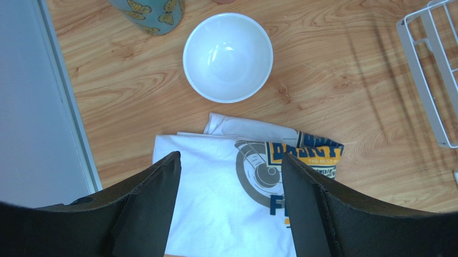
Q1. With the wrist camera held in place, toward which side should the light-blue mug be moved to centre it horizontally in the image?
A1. right

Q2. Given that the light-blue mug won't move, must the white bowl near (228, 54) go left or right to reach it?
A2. left

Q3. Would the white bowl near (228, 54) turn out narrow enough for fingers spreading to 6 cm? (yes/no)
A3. no

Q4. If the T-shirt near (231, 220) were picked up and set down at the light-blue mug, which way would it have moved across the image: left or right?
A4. left

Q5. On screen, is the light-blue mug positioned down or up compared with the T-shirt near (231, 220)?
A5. up

